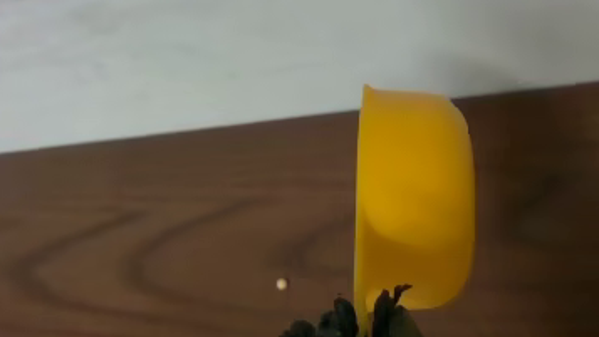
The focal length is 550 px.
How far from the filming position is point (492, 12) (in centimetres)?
29.6

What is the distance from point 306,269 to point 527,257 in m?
0.13

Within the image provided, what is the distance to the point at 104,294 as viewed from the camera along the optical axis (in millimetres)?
370

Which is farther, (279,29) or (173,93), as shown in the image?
(173,93)

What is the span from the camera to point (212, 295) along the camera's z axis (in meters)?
0.34

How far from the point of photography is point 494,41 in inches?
12.36

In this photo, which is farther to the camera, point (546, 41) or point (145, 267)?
point (145, 267)

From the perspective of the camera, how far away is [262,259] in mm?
344

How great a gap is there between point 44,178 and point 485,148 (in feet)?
1.10

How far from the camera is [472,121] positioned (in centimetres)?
34.4

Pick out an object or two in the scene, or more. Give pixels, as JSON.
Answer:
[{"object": "yellow scoop", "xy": [415, 198]}]

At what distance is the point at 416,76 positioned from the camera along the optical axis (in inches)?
13.64

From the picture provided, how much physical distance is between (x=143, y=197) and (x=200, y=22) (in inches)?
5.55

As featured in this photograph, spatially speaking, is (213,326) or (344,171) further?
(344,171)

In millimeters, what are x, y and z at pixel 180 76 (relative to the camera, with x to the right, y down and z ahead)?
(-77, -61, 369)

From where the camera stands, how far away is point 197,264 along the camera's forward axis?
0.36 metres

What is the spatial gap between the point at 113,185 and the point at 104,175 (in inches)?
0.56

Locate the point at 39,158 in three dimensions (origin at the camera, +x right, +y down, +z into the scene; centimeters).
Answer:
(-20.8, -0.8, 46.1)
